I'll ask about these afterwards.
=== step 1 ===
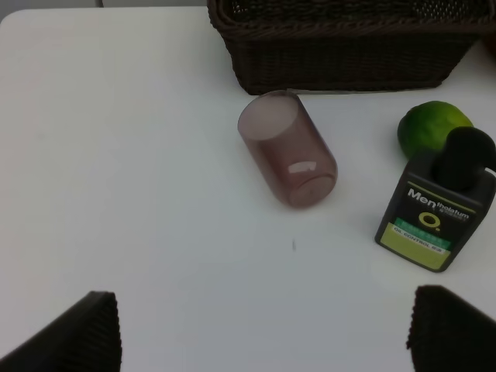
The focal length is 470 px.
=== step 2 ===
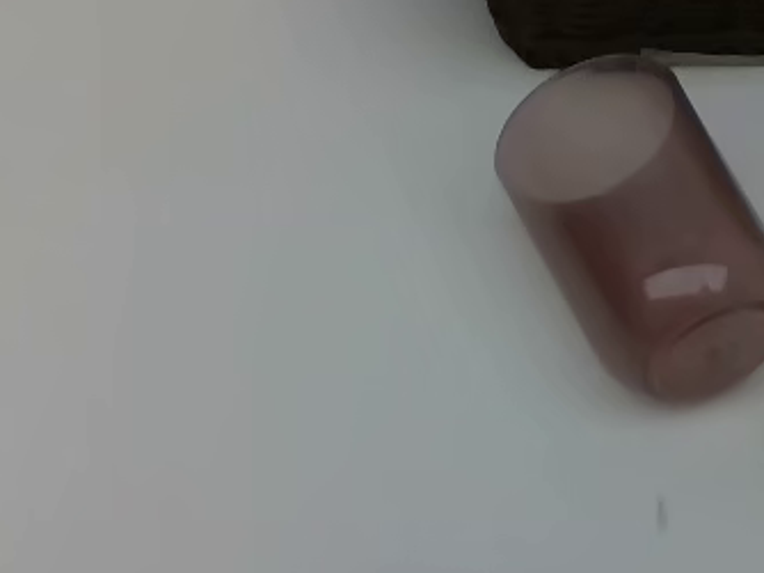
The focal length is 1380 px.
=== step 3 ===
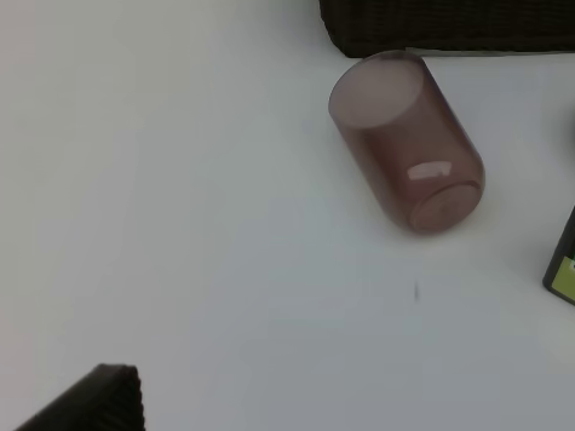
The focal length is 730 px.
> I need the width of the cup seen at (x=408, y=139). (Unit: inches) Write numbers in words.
Two inches
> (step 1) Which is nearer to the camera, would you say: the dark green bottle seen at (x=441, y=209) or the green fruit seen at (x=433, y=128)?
The dark green bottle
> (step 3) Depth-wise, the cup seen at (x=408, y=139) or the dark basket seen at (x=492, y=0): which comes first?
The cup
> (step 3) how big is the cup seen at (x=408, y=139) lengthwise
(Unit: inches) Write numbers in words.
Four inches
